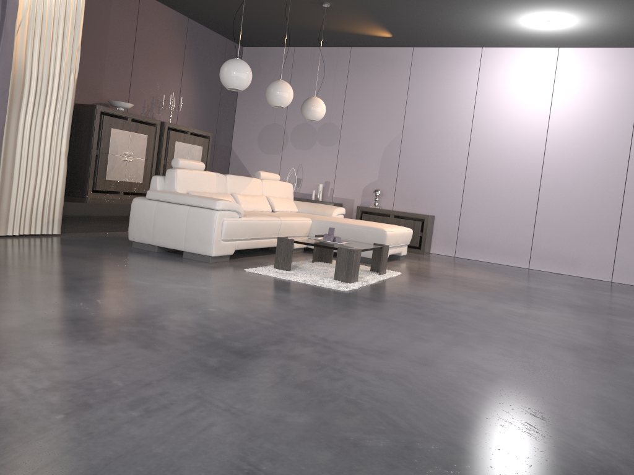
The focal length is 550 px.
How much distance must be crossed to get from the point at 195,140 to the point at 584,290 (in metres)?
5.38

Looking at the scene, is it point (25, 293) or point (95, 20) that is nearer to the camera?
point (25, 293)

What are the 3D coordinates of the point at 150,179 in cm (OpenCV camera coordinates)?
(-219, -41, 721)

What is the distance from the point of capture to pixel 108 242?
5023mm

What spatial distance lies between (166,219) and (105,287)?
5.18 ft

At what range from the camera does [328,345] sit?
254cm

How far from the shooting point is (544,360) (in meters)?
2.75

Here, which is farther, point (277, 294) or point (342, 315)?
point (277, 294)

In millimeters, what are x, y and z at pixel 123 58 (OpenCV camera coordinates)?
(-2482, -1952, 7035)

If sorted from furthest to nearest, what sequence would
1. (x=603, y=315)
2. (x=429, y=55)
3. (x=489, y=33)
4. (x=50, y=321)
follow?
(x=429, y=55) → (x=489, y=33) → (x=603, y=315) → (x=50, y=321)

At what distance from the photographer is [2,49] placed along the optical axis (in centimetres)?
422

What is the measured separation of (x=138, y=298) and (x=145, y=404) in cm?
143

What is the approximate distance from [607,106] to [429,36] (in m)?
2.47

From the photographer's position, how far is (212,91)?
28.8 ft

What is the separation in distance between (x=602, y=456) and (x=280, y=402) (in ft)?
3.33

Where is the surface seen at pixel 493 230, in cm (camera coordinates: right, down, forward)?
(246, 28, 764)

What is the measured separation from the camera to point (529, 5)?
6.01 meters

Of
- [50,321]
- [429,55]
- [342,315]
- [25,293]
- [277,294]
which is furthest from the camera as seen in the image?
[429,55]

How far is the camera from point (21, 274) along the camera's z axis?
10.6ft

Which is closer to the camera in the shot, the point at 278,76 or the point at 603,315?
the point at 603,315

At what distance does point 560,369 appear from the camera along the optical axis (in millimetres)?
2617

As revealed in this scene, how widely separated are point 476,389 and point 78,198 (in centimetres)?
519

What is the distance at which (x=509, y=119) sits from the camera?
7580 millimetres
